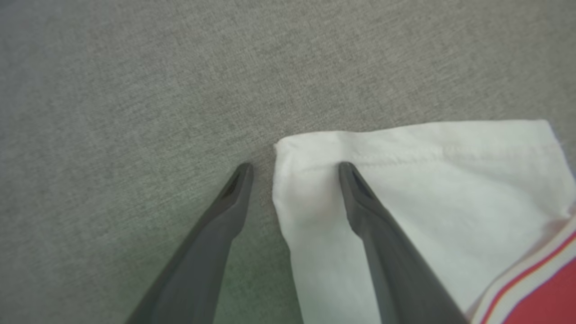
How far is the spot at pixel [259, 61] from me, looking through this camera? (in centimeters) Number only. 9.9
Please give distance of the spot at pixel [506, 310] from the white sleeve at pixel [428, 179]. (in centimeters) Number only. 7.9
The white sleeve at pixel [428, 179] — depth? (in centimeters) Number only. 9.4
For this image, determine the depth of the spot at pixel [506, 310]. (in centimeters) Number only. 9.8
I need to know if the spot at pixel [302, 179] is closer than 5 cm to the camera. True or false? false
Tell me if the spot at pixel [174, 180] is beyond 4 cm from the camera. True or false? true
